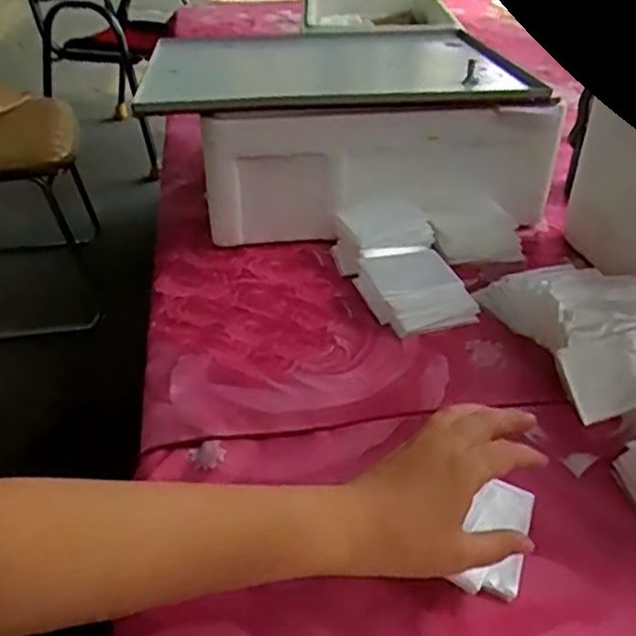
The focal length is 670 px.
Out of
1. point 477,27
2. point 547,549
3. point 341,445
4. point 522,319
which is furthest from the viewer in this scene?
point 477,27

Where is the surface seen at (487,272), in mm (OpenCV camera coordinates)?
(178, -48, 709)

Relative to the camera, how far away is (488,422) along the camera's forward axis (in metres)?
0.40

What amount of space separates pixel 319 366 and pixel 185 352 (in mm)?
122

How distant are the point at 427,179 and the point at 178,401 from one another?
40.3 cm

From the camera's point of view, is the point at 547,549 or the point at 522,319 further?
the point at 522,319

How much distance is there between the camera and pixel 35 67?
2594 mm

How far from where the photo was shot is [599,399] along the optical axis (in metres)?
0.53

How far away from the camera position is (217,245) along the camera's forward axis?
746mm

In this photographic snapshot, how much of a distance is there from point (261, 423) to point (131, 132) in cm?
175.7

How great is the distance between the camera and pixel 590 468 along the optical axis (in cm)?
49.1

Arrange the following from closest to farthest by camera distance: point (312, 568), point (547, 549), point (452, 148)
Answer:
point (312, 568), point (547, 549), point (452, 148)

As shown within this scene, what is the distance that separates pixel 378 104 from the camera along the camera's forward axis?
26.46 inches

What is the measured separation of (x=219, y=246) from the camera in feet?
2.45

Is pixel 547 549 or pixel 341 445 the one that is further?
pixel 341 445

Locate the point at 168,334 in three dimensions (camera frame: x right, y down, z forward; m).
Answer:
(-0.140, 0.016, 0.631)

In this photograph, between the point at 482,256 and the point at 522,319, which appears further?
the point at 482,256

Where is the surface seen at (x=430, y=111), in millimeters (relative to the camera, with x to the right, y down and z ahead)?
(117, -216, 703)

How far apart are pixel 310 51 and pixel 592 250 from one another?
17.07 inches

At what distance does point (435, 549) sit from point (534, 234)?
516 millimetres

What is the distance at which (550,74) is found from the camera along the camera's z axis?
4.210ft

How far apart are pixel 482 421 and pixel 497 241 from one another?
1.177ft

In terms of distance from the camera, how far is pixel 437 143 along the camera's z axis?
0.75 metres
